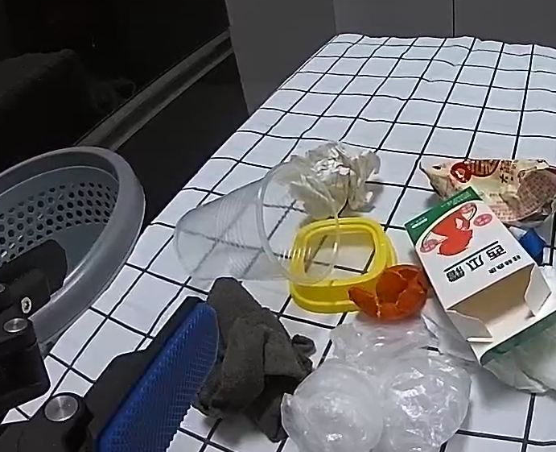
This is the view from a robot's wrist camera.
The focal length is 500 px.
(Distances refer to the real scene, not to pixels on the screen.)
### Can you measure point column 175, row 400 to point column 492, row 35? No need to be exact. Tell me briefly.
They're about 130 centimetres apart.

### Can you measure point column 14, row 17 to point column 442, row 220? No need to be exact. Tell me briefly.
They're about 57 centimetres apart.

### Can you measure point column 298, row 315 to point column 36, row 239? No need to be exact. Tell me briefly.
They're about 39 centimetres apart.

